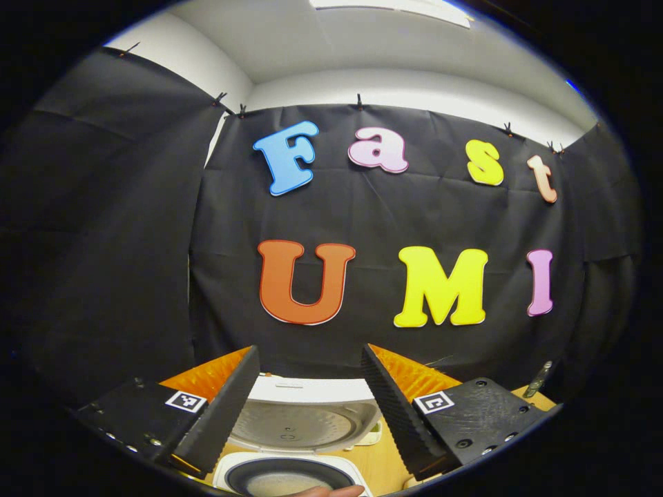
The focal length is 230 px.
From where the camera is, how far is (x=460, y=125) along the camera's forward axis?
2.390 ft

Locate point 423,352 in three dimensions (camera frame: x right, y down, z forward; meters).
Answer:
(0.314, 0.396, 0.621)

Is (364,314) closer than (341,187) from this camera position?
Yes

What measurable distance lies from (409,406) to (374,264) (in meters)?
0.641

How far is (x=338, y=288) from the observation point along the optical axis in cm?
68.4

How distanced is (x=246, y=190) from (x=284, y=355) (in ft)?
2.208

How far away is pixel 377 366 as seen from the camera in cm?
11.1

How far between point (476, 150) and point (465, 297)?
2.263ft

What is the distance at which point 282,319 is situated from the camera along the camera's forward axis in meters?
0.662

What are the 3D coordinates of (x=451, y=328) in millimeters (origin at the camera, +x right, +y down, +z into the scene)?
(416, 307, 630)

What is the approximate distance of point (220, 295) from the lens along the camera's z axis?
2.158 ft

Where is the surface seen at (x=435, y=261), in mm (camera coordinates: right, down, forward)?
(353, 50, 686)

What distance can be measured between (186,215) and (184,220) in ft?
0.081

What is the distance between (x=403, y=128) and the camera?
75.5 cm

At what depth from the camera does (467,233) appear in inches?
27.00

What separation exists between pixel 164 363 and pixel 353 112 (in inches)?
52.25

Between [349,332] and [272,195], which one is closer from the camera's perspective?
[349,332]

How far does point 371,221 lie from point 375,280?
21.9 centimetres

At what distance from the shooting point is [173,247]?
0.591 m

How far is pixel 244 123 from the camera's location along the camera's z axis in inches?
31.28

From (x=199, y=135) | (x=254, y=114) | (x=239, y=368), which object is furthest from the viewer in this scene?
(x=254, y=114)

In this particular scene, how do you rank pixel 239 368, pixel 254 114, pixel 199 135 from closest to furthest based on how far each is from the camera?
1. pixel 239 368
2. pixel 199 135
3. pixel 254 114

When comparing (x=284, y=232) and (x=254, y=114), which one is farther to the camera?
(x=254, y=114)
